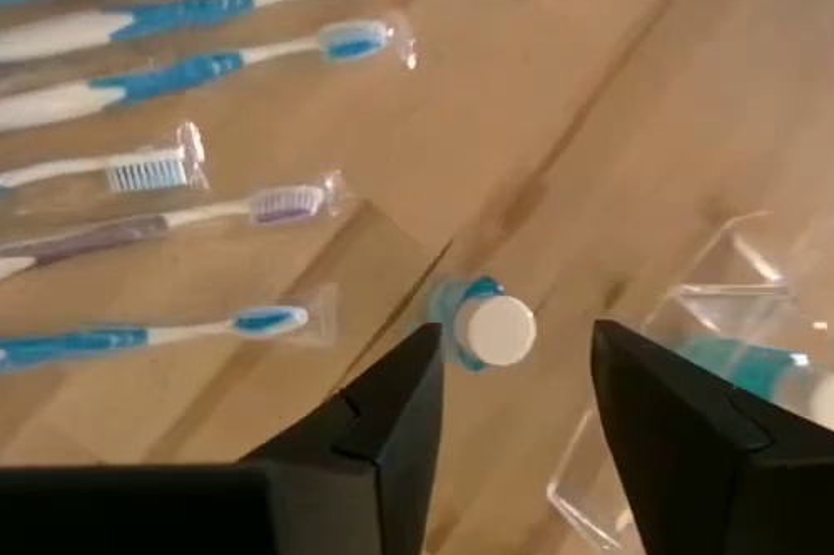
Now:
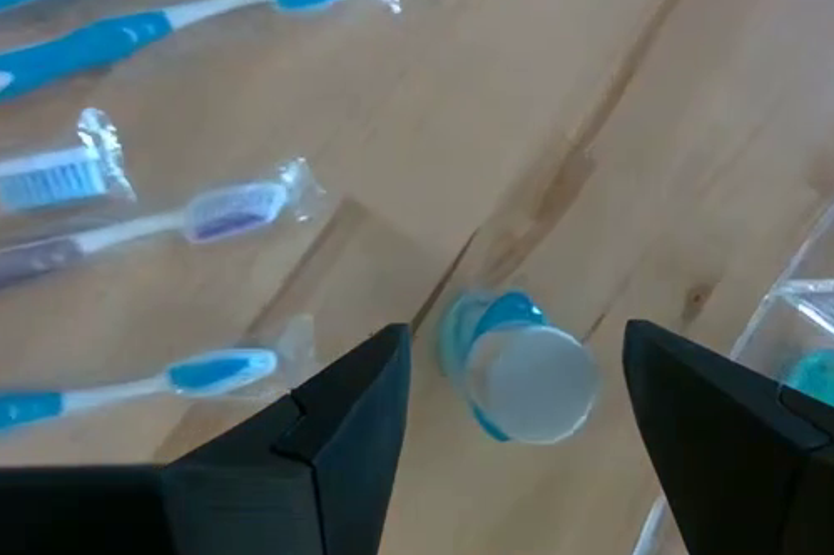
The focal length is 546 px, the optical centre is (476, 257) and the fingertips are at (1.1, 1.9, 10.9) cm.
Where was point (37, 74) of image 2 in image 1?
[144, 92]
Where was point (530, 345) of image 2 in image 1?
[501, 307]
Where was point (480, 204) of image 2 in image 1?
[462, 212]
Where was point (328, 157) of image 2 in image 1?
[355, 170]
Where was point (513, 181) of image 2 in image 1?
[487, 197]
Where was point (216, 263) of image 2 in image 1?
[267, 241]
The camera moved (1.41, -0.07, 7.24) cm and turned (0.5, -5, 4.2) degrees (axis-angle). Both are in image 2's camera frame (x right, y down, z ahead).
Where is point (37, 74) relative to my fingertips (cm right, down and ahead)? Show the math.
Match in image 1: (144, 92)
Lens distortion: small
With the camera's turn undone = (144, 92) rotated by (-0.5, 5, -4.2) degrees = (197, 127)
Disparity in x = 197 - 37 = 160 px
Pixels from centre = 197 - 476 = -279 px
Depth = (focal length * move right - pixels from centre * move ahead) / disparity = (546 * 1.41 - (-279) * 7.24) / 160 = (769.86 - (-2019.96)) / 160 = 2789.82 / 160 = 17.4 cm
Right of the camera ~ -14.2 cm
Down from the camera ~ -5.9 cm
From the fingertips = (right, down, depth) - fingertips = (-14.2, -5.9, 17.4) - (1.1, 1.9, 10.9) = (-15.3, -7.8, 6.5) cm
Between the fingers? no
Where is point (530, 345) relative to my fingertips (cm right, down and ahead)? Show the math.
Match in image 1: (501, 307)
Lens distortion: small
With the camera's turn undone = (501, 307) rotated by (-0.5, 5, -4.2) degrees = (553, 308)
Disparity in y = 308 - 345 = -37 px
Pixels from centre = 308 - 257 = 51 px
Depth = (focal length * move down - pixels from centre * move ahead) / disparity = (546 * (-0.07) - 51 * 7.24) / (-37) = (-38.22 - 369.24) / (-37) = -407.46 / (-37) = 11.0 cm
Right of the camera = (x - centre x) * depth / focal length = (530 - 476) * 11.0 / 546 = 1.1 cm
Down from the camera = (y - centre y) * depth / focal length = (345 - 257) * 11.0 / 546 = 1.8 cm
From the fingertips = (right, down, depth) - fingertips = (1.1, 1.8, 11.0) - (1.1, 1.9, 10.9) = (0.0, -0.1, 0.1) cm
Between the fingers? yes
